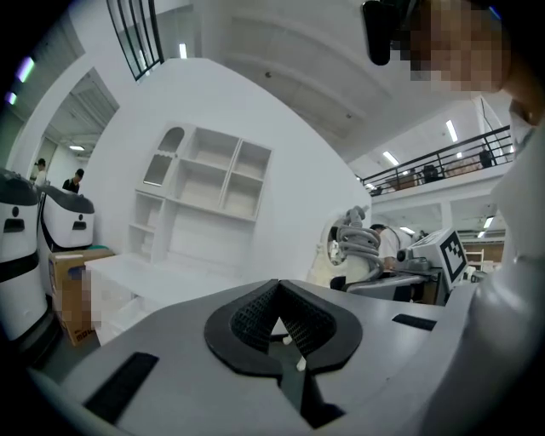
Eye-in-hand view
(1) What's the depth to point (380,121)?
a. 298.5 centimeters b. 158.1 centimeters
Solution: a.
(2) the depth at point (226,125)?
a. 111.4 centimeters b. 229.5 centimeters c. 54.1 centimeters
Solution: a.
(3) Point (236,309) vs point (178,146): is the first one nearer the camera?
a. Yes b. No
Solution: a.
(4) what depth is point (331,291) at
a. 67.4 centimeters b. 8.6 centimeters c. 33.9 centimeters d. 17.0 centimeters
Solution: b.
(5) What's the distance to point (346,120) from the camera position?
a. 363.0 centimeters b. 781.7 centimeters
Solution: a.
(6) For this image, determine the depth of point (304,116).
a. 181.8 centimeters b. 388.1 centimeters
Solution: b.
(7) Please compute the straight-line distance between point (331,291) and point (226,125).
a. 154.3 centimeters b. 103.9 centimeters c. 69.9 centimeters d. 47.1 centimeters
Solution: a.
